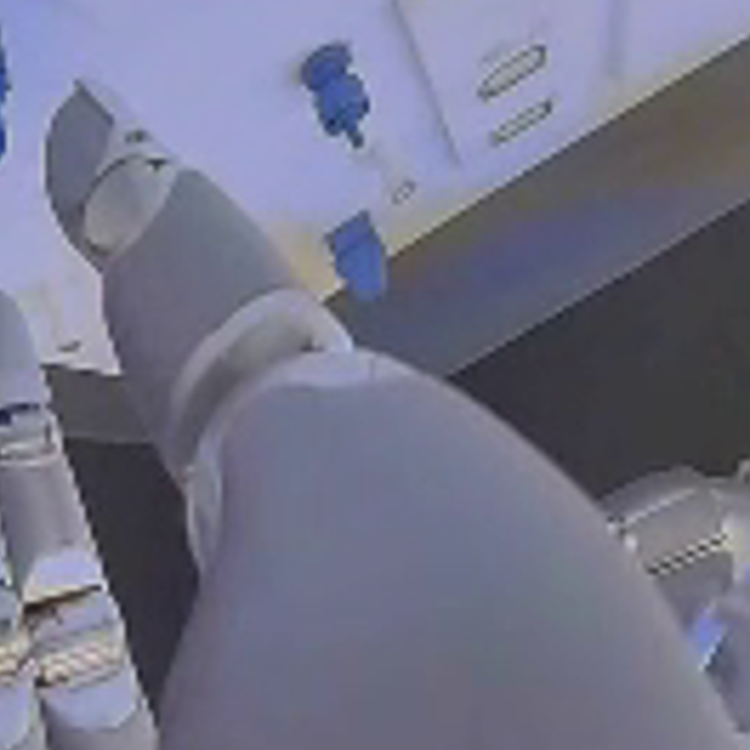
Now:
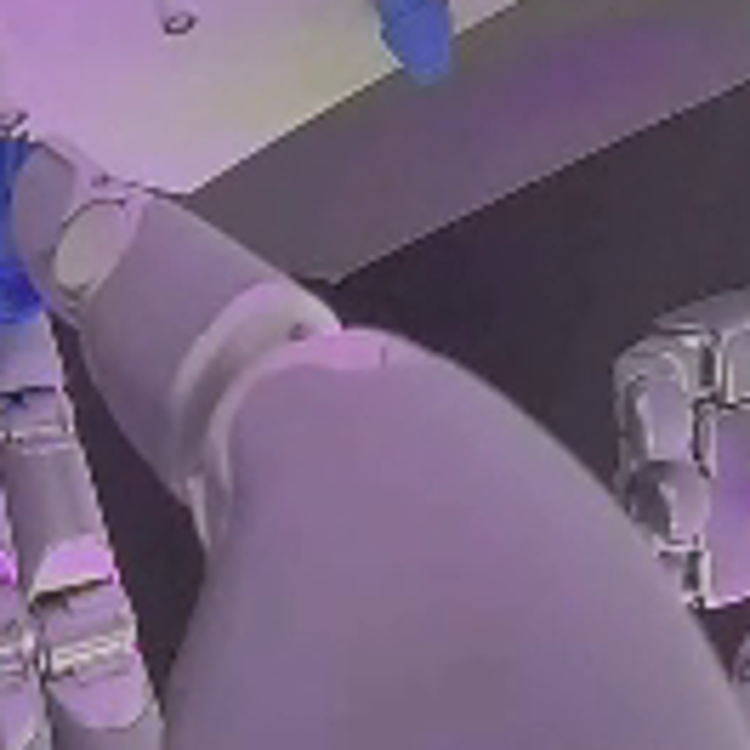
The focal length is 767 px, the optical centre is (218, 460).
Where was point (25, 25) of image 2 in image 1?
[78, 279]
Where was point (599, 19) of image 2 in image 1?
[518, 224]
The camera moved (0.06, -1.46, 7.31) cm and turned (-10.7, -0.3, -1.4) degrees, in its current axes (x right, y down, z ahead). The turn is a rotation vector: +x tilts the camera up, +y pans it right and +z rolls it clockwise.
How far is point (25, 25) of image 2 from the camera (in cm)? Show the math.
Match in image 1: (78, 279)
Lens distortion: too large to triangulate
Depth ≈ 16.1 cm
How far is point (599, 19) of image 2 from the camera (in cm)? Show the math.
Match in image 1: (518, 224)
Lens distortion: too large to triangulate
Depth ≈ 29.3 cm
